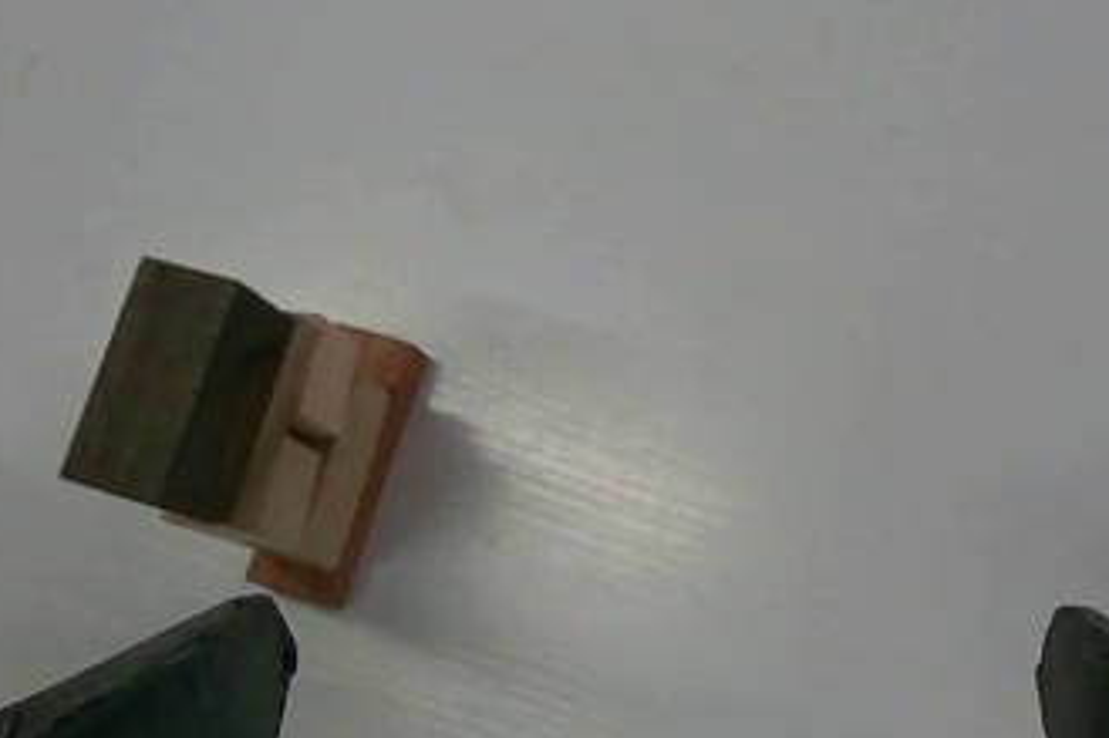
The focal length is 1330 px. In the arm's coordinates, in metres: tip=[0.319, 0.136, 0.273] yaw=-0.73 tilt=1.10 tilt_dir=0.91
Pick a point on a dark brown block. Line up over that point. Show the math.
Dark brown block: pixel (193, 358)
Where the gripper would land: (823, 715)
Error right in the image: about -0.146 m
Error up in the image: about 0.083 m
Image right, in the arm's axes = (cos(yaw), sin(yaw)) = (cos(-0.73), sin(-0.73)) = (0.745, -0.667)
Image up, in the arm's axes = (-sin(yaw), cos(yaw)) = (0.667, 0.745)
Move = error right * image right + error up * image up = -0.146 * (0.745, -0.667) + 0.083 * (0.667, 0.745) = (-0.053, 0.159) m
New position = tip + move = (0.319, 0.136) + (-0.053, 0.159) = (0.266, 0.295) m
Distance to move = sqrt((-0.053)^2 + 0.159^2) = 0.168 m
Lined up to begin with (within 0.02 m)? 0.168 >= 0.02, so no
